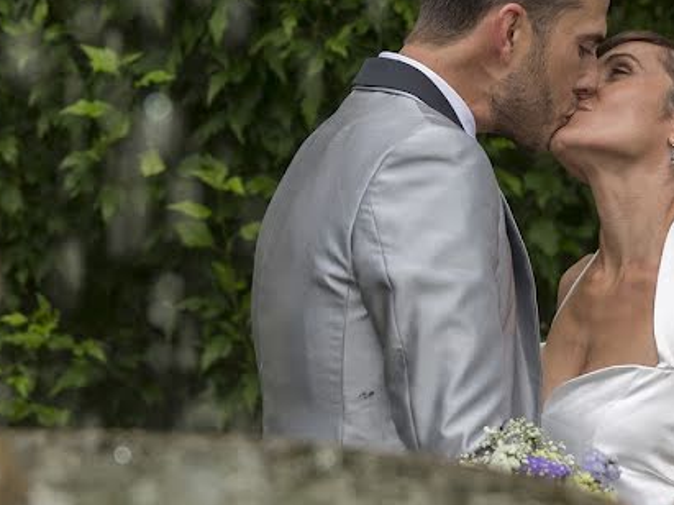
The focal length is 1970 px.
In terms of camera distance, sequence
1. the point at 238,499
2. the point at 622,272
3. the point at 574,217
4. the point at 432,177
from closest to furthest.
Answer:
the point at 238,499, the point at 432,177, the point at 622,272, the point at 574,217

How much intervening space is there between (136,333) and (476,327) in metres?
2.19

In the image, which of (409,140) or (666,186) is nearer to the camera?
(409,140)

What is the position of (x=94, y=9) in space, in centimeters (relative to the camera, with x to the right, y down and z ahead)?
(-59, -60, 486)

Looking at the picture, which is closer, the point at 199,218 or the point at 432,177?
the point at 432,177

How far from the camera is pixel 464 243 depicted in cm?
309

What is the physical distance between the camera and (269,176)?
4.86 meters

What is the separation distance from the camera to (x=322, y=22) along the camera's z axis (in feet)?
15.7

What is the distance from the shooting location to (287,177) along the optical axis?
343 cm

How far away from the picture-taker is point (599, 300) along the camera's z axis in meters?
4.35

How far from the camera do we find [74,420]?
5074 millimetres

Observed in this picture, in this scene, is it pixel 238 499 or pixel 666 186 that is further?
pixel 666 186

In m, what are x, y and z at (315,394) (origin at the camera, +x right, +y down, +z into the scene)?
(-0.03, 0.23, 3.24)

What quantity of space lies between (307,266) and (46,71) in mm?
1847

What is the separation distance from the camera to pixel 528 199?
5043 millimetres

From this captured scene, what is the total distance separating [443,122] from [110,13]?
170cm

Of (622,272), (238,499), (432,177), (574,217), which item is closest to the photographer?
(238,499)

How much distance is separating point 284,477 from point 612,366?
2634 mm

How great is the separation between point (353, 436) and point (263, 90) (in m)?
1.80

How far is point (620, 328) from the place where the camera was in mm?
4197

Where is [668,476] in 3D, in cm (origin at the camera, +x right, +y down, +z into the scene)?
(67, 45, 396)

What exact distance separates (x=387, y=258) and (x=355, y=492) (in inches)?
63.8

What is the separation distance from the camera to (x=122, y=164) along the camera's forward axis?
15.9ft
